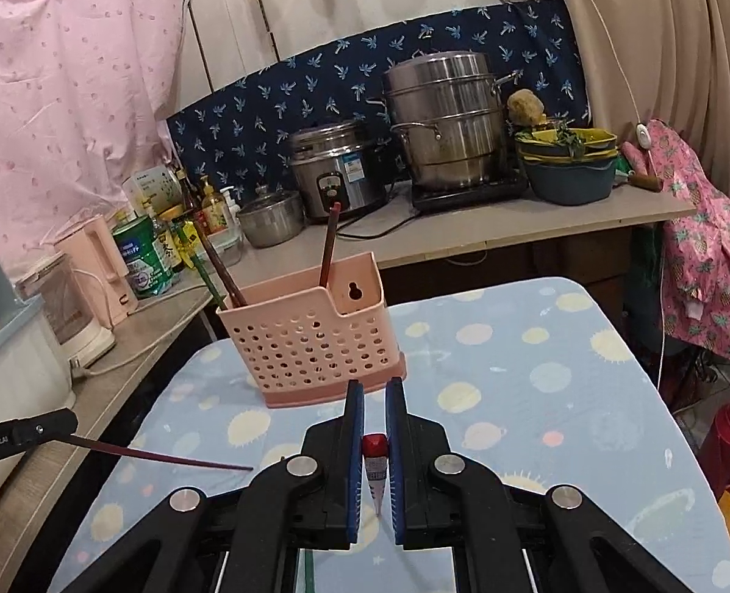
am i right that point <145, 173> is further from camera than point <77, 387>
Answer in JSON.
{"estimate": true}
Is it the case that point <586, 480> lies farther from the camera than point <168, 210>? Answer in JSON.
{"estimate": false}
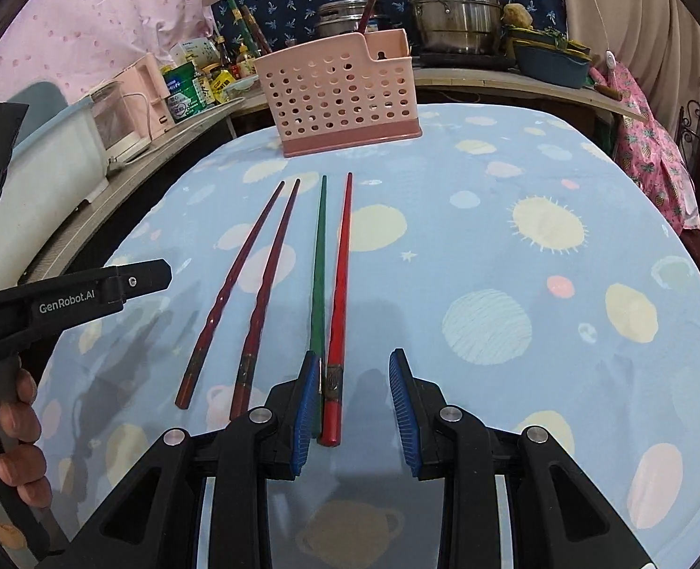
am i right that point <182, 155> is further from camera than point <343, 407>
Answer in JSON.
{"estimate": true}
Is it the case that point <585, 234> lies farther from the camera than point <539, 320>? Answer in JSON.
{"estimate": true}
